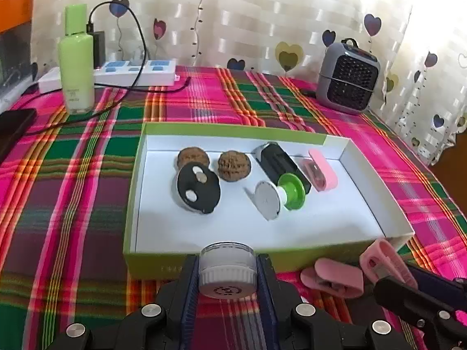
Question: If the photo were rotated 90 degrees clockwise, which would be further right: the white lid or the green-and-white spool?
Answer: the green-and-white spool

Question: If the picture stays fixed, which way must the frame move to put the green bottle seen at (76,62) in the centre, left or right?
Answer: left

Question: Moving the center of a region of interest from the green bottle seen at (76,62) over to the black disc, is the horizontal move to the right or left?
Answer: right

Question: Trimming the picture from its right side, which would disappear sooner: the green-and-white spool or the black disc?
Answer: the green-and-white spool

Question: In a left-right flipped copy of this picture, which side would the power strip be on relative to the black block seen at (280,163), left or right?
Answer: right

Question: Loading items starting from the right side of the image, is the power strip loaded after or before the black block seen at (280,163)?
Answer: after

